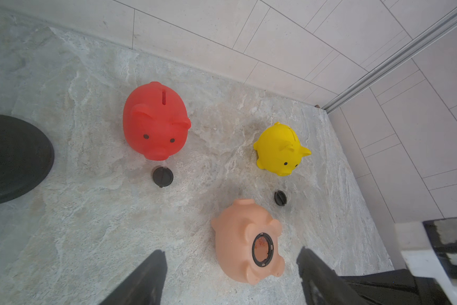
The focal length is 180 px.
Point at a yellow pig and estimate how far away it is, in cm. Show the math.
Location: (279, 150)
Edge pixels: (260, 169), (296, 134)
Apparent span = sqrt((296 - 260)**2 + (169 - 134)**2) = 50 px
Real span ~ 11.5 cm
Distance from the camera = focal length * real span / apparent span = 180 * 11.5 / 50 = 41.4 cm
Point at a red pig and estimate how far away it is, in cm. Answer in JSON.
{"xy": [155, 120], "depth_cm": 25.8}
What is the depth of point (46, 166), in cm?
23.7
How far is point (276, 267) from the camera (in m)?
0.265
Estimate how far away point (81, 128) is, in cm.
28.2
